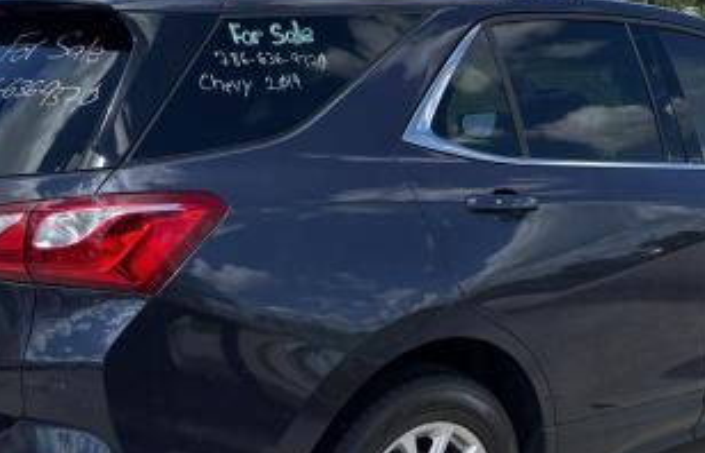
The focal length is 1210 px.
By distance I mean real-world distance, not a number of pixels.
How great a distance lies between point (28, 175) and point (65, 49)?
17.1 inches

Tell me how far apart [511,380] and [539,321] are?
0.21m

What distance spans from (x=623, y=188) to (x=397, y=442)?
3.78 ft

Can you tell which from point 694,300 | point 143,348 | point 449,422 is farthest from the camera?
point 694,300

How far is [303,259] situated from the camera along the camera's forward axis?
2.95 m

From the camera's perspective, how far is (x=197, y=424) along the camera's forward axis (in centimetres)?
281

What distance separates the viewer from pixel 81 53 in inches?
124

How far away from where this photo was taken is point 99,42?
314cm

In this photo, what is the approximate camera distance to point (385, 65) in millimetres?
3365

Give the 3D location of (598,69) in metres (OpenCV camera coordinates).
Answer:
(0.80, -0.51, 3.93)

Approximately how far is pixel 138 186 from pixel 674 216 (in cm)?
184

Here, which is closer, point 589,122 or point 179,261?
point 179,261

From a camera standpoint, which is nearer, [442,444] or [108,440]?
[108,440]

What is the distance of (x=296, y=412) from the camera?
2.92 metres

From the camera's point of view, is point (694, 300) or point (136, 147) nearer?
point (136, 147)

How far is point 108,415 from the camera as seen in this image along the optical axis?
2.74 metres

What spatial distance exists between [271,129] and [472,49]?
782 millimetres

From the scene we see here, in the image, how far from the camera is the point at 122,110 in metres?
2.95

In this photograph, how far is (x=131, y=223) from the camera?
279cm

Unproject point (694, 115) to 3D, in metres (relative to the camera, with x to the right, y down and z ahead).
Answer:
(1.19, -0.39, 4.17)

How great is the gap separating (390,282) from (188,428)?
25.1 inches

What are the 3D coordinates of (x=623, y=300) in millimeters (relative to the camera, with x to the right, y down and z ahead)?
(838, 229, 3702)

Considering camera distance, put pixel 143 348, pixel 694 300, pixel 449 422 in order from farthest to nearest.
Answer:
pixel 694 300
pixel 449 422
pixel 143 348
